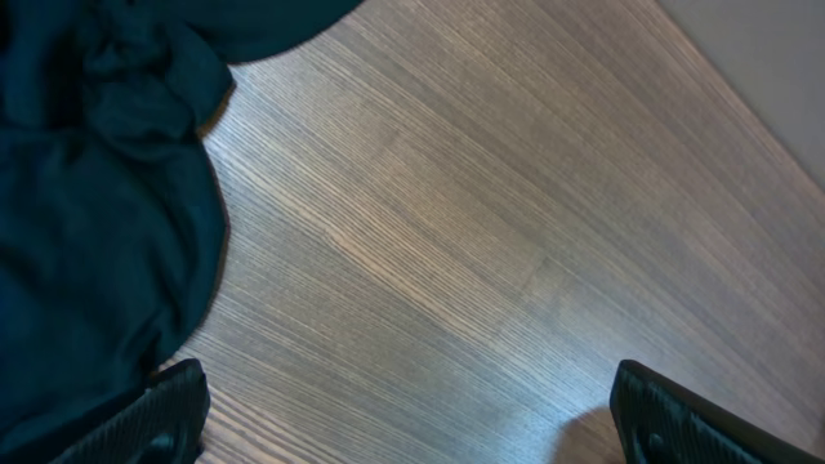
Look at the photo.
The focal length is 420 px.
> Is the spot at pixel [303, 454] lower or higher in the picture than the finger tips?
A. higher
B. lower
B
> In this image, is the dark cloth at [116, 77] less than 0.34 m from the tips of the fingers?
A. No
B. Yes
B
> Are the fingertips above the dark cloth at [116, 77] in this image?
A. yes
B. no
B
